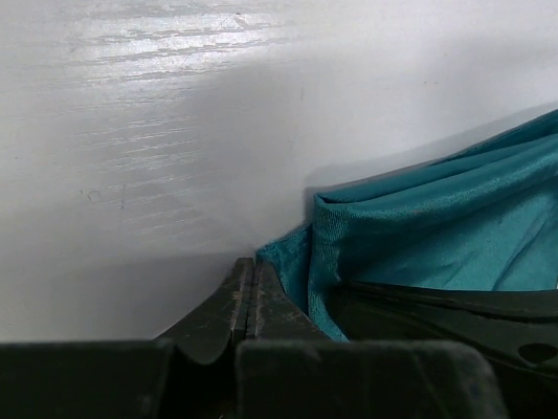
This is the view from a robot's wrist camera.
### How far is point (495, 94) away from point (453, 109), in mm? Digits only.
34

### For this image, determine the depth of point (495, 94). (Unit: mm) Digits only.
209

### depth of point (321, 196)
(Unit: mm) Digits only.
158

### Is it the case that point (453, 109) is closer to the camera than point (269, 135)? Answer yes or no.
no

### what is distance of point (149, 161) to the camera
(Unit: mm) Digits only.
120

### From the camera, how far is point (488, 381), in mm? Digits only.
32

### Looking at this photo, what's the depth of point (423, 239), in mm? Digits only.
196

